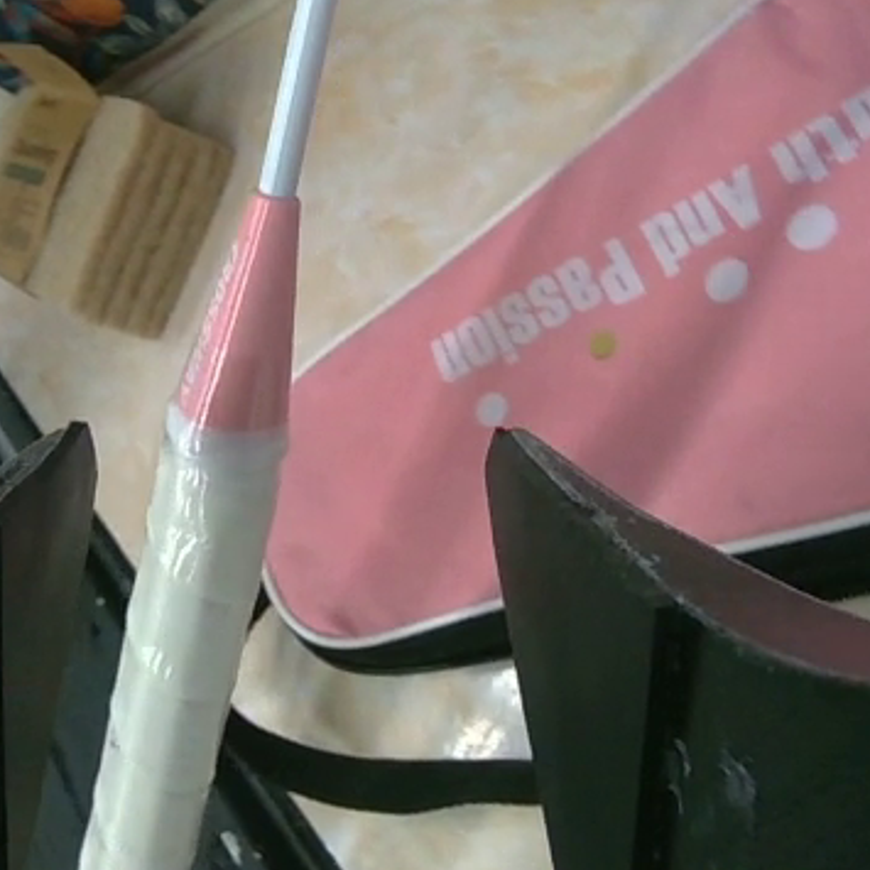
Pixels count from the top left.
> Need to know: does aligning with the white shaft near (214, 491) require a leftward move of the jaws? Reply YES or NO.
YES.
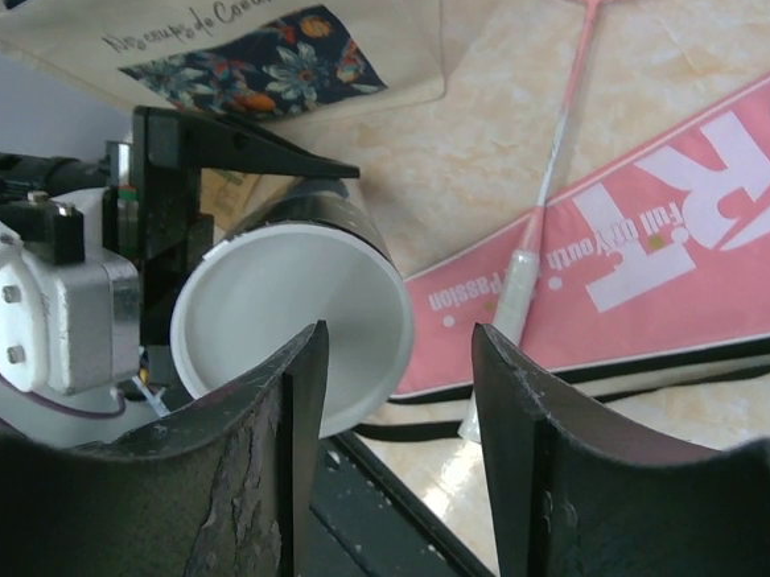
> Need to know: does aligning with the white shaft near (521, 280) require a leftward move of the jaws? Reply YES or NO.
NO.
